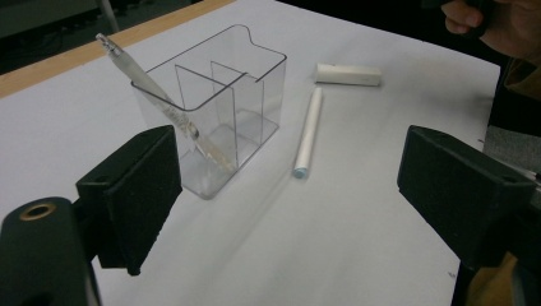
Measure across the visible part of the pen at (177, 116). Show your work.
Actual span: about 14.1 cm
Edges: (98, 34), (230, 171)
Span in pixels = sqrt((230 - 98)^2 + (171 - 34)^2) = 190 px
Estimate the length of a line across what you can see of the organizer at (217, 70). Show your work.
Actual span: about 11.4 cm
Edges: (191, 47), (254, 154)
Span in pixels = sqrt((254 - 191)^2 + (154 - 47)^2) = 124 px
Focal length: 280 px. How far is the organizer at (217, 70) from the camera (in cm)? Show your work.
Distance from the camera = focal length * actual span / span in pixels = 280 * 11.4 / 124 = 25.7 cm
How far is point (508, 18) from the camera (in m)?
0.28
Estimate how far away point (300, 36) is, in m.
0.49
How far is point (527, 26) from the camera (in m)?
0.27
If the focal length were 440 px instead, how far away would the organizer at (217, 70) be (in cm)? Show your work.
Distance from the camera = focal length * actual span / span in pixels = 440 * 11.4 / 124 = 40.5 cm
